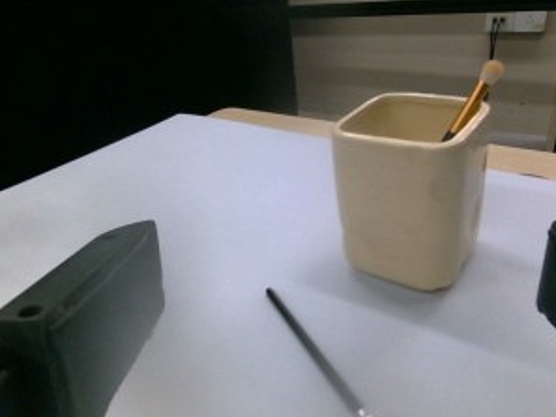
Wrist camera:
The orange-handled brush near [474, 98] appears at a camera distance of 24.4 cm.
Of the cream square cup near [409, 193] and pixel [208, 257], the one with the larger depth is pixel [208, 257].
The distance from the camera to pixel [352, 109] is 170.4 cm.
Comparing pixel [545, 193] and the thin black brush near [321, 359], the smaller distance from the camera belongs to the thin black brush near [321, 359].
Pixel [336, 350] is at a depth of 24.2 cm.
